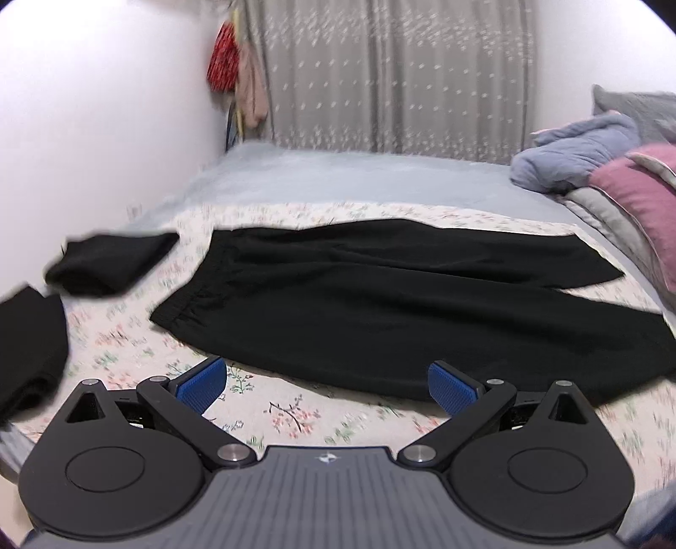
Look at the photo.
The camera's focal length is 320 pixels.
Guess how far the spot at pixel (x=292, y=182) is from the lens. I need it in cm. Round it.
96

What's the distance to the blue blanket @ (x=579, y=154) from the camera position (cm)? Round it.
78

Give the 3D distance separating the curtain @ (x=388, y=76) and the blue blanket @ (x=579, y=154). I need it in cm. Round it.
163

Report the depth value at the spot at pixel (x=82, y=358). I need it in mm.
326

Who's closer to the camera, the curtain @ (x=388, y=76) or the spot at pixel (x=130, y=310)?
spot at pixel (x=130, y=310)

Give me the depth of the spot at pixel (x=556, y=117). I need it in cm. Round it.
161

